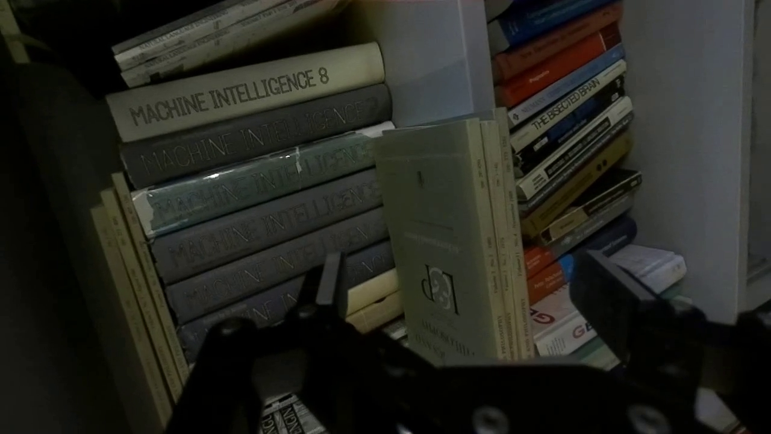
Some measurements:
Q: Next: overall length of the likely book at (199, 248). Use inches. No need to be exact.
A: 9
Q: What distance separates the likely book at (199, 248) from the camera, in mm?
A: 372
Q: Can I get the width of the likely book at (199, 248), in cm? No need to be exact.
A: 4
